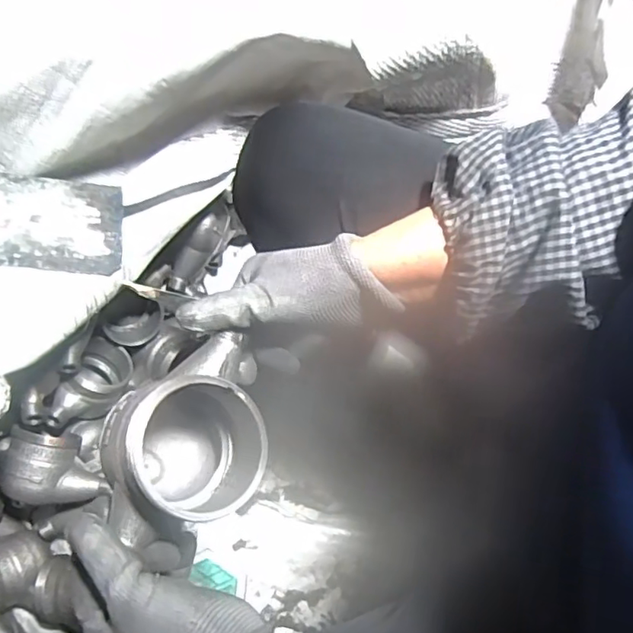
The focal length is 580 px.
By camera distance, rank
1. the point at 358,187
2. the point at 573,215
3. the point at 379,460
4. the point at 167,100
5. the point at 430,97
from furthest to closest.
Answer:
the point at 379,460 → the point at 430,97 → the point at 167,100 → the point at 358,187 → the point at 573,215

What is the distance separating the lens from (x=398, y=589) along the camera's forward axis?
0.68 metres

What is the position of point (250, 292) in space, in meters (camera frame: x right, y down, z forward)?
(-0.041, -0.014, 0.356)

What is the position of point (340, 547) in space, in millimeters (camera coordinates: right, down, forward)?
(28, 278, 680)

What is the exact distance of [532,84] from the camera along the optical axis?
667mm

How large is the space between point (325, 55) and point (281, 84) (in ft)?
0.28

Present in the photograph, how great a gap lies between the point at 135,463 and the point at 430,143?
27.9 cm

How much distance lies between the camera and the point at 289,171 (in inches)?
15.39

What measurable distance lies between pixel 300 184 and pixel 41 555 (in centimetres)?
53.1

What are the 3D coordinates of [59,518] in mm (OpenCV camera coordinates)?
(-304, 239, 649)

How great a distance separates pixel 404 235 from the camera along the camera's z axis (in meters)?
0.35

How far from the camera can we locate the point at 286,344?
0.38 meters

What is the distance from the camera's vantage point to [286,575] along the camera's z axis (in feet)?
2.17

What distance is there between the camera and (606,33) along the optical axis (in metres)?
0.58

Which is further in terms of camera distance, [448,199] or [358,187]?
[358,187]

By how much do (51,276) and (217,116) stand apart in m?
0.24

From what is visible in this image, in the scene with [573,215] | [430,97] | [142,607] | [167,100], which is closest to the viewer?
[142,607]

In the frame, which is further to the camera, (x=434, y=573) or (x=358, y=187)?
(x=434, y=573)

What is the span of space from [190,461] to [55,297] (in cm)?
27.1

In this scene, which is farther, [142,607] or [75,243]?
[75,243]

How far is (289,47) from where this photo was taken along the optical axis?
0.53 m

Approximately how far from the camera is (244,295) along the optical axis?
0.36m

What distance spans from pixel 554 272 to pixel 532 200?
4.0cm
